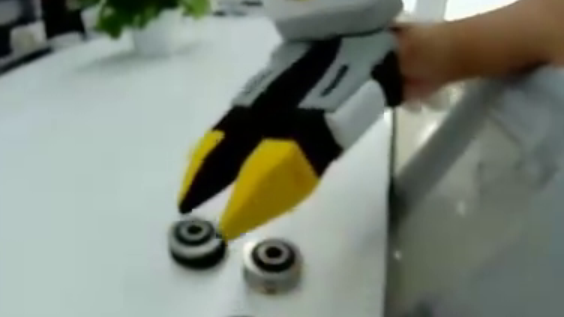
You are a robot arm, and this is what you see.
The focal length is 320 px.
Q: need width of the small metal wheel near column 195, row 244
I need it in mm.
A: 41 mm
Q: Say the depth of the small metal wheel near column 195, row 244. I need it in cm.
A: 21.7 cm
